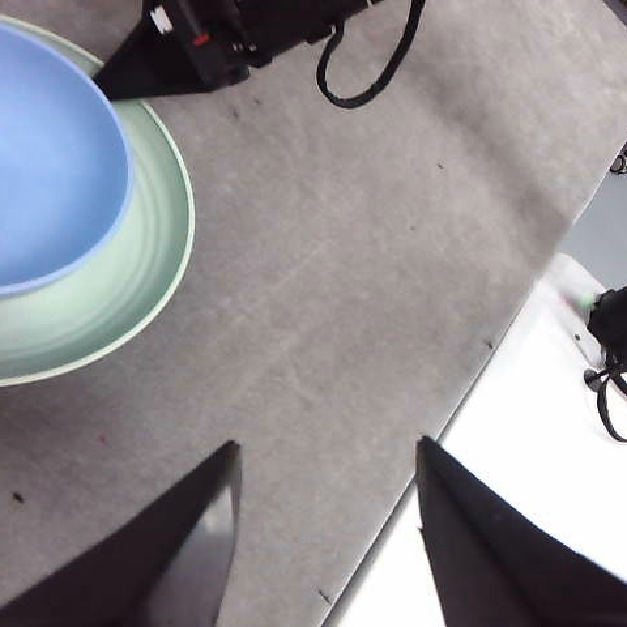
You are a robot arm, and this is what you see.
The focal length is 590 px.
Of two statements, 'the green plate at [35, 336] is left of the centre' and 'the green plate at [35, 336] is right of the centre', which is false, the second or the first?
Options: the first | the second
the second
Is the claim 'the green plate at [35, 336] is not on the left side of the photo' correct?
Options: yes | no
no
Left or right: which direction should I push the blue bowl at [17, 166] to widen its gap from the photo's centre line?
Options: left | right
left
